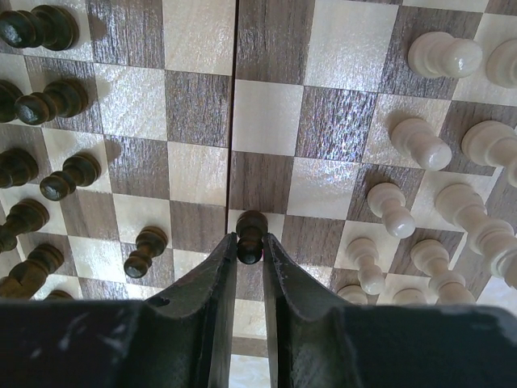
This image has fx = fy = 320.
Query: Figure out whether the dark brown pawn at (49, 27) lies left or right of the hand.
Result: Left, that's it.
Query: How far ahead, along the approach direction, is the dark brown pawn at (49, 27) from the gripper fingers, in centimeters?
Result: About 3.7 cm, forward only.
